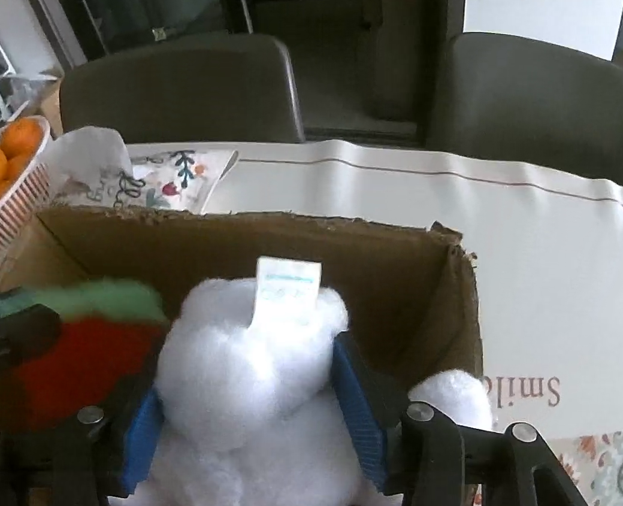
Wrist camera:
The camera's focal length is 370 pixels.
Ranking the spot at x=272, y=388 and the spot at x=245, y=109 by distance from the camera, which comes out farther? The spot at x=245, y=109
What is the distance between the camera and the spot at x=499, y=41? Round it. Approx. 35 cm
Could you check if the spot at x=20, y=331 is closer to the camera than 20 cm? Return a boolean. True
